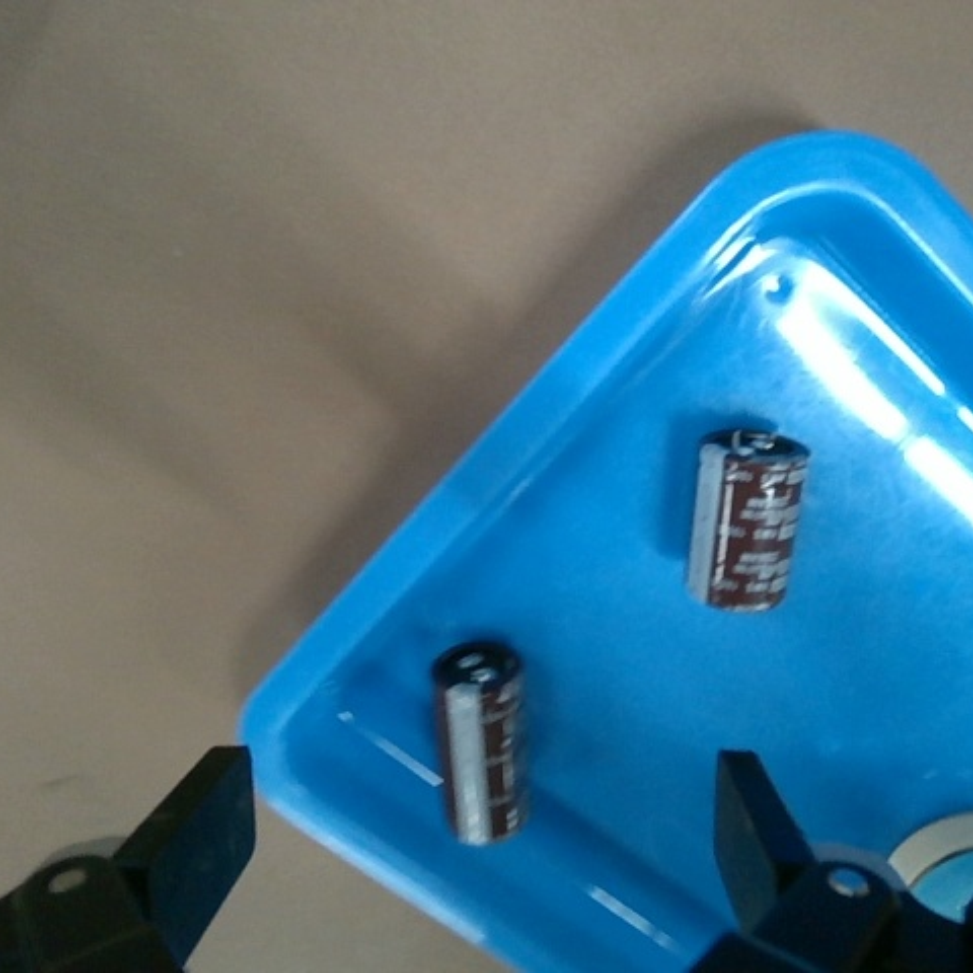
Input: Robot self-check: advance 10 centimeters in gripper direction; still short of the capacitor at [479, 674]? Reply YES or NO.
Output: NO
